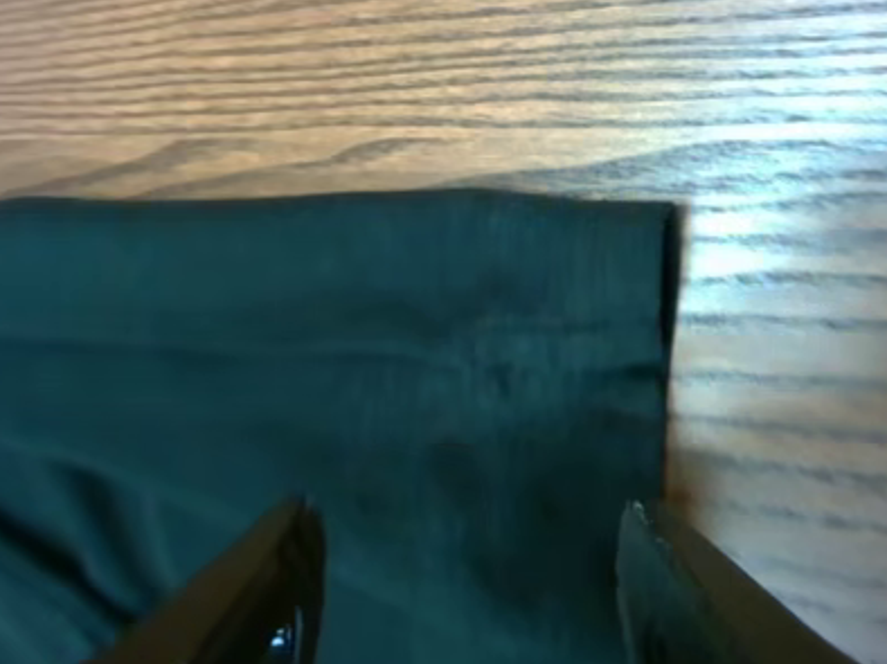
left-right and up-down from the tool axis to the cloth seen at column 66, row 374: 137 mm left / 64 mm down
